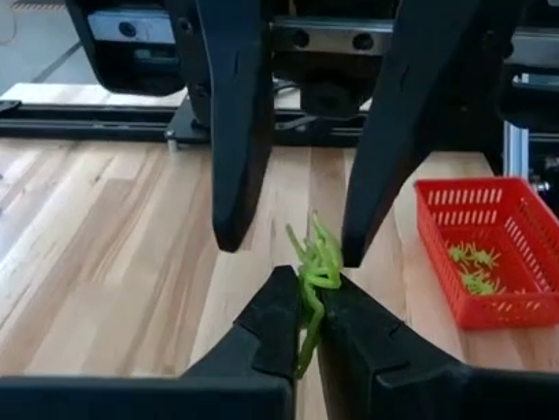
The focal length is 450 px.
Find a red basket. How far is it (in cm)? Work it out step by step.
Pixel: (504, 250)
Edges: (479, 177), (542, 325)
Size in pixels = sqrt((542 - 479)^2 + (325 - 177)^2) = 161 px
True size: about 15.6 cm
Depth = focal length * true size / size in pixels = 450 * 15.6 / 161 = 43.6 cm
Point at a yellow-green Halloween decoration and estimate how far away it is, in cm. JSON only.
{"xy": [313, 277], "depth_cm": 9.6}
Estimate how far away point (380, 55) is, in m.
0.145
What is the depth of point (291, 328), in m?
0.072
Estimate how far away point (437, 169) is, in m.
0.562
